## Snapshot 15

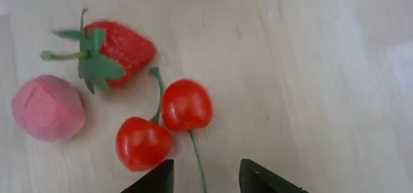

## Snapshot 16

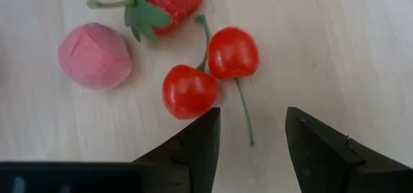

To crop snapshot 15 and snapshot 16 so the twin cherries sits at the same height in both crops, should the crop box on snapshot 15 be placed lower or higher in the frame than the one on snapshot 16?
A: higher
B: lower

B: lower

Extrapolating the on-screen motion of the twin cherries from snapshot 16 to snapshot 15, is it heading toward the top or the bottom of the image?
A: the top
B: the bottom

B: the bottom

